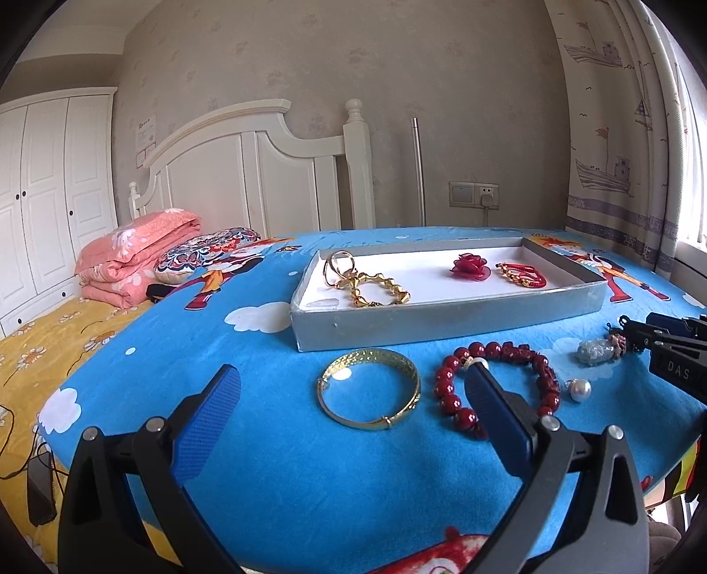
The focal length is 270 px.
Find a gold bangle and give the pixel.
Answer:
[369,389]

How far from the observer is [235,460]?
10.8 centimetres

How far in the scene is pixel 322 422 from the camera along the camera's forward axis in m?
0.13

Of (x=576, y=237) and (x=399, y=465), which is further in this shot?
(x=576, y=237)

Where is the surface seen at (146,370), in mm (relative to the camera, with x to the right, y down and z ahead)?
(-174, 67, 174)

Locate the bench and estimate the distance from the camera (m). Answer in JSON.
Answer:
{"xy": [353, 485], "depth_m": 0.096}

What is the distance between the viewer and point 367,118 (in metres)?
0.82

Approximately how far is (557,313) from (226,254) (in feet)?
1.72

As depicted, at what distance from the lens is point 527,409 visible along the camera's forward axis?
69mm

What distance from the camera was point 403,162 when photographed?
853 millimetres

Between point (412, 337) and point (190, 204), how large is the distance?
1.35 metres

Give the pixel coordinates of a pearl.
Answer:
[580, 390]

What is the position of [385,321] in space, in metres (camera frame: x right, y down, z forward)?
(0.022, 0.021, 0.183)

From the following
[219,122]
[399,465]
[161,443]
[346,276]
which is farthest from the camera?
[219,122]

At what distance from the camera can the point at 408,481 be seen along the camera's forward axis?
3.76 inches

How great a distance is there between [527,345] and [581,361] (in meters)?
0.05

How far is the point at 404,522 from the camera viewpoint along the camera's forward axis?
7.7cm

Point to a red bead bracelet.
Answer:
(496,382)

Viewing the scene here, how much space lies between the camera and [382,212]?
93.7 cm

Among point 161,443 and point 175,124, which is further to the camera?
point 175,124

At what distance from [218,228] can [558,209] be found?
1.41m
